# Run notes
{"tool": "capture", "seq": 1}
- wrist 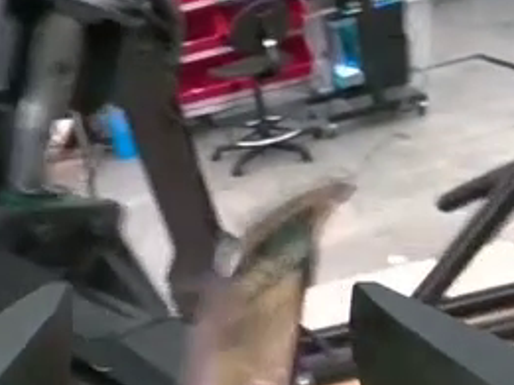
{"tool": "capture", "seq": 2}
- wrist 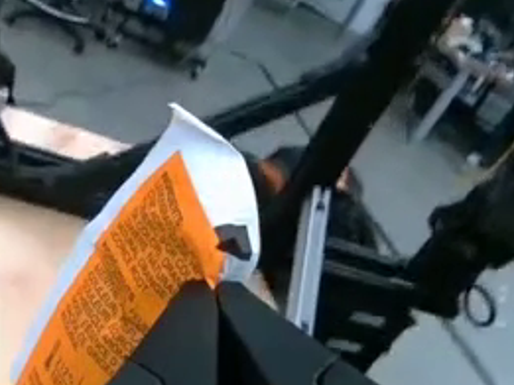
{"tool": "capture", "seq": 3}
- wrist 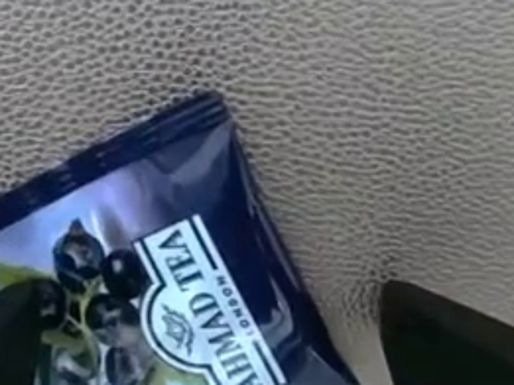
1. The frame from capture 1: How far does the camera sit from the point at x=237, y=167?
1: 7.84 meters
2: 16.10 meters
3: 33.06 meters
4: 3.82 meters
4
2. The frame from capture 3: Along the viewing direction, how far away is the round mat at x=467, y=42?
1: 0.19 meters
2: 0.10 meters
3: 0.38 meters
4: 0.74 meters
2
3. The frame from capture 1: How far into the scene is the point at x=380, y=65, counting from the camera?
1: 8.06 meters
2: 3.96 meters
2
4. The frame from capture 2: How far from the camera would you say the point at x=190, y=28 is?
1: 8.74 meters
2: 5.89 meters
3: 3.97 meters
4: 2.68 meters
3
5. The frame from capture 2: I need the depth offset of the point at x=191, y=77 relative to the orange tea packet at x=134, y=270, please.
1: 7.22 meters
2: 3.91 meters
2
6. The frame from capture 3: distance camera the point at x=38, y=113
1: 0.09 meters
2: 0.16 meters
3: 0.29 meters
1
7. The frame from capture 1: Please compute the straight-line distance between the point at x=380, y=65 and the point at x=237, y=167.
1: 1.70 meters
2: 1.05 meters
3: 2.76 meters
2
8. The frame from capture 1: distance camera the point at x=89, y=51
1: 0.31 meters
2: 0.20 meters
2
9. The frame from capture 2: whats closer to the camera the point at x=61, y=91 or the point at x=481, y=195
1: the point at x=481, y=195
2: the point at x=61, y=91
1
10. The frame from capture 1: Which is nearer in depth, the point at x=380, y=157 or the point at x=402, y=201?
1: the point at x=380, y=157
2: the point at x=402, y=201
2
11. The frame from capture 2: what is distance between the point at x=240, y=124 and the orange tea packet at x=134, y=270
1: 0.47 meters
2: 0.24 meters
1
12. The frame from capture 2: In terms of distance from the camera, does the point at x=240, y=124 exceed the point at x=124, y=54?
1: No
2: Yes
1
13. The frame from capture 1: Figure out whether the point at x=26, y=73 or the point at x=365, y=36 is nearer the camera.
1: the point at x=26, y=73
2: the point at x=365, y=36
1
